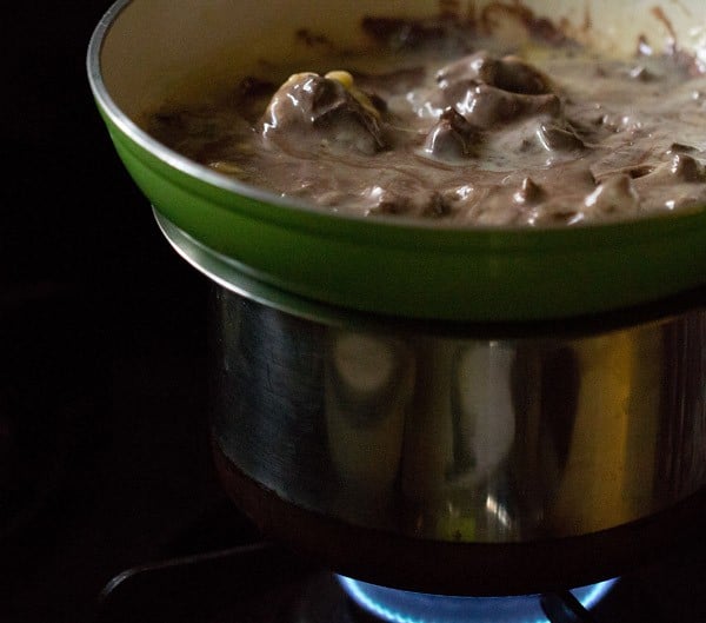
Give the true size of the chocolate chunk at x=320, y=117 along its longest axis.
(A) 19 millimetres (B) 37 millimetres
(B) 37 millimetres
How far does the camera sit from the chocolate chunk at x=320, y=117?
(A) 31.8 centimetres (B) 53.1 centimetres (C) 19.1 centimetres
(B) 53.1 centimetres
